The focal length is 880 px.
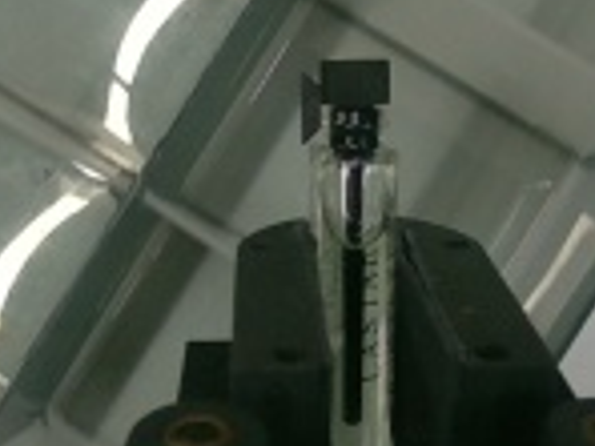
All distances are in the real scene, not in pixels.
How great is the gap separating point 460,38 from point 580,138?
3.1 centimetres

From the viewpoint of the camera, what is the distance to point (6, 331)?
0.165 m

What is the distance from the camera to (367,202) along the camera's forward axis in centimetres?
8.8

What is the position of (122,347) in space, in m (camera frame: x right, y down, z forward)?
(-0.033, 0.024, 0.165)

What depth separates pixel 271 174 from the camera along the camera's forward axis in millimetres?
165

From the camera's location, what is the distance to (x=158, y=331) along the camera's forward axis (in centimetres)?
16.5

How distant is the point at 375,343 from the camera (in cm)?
9.2

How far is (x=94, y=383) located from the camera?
16.5 cm

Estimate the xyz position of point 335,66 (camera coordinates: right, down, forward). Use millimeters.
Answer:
(4, -16, 87)

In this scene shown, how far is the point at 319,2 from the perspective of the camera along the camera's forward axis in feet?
0.537

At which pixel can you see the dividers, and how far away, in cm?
(476, 34), 13.4 cm

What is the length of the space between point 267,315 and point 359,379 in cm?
1.7

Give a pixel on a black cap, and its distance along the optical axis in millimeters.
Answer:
(351, 98), 88 millimeters

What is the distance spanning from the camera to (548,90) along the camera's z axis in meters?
0.139

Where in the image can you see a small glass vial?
[355,295]
